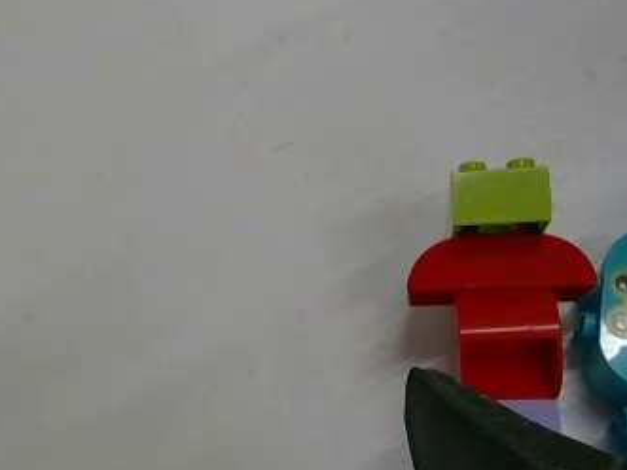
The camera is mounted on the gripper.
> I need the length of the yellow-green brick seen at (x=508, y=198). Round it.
0.03 m.
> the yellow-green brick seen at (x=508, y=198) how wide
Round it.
0.02 m.
